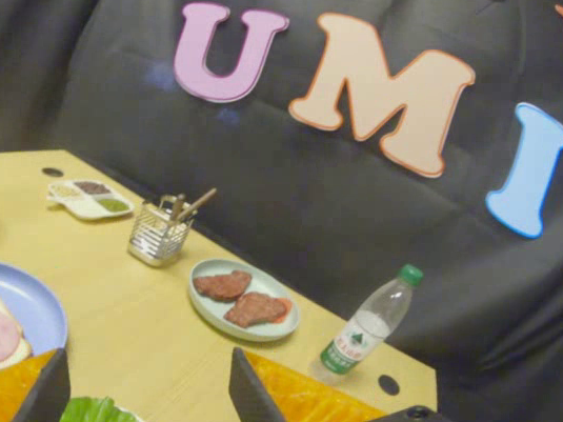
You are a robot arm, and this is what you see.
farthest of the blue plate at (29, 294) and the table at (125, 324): The table
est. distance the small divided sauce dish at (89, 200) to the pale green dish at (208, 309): 0.399 m
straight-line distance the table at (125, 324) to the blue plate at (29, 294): 0.139 m
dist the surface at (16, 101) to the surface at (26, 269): 0.792 m
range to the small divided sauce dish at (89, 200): 0.650 m
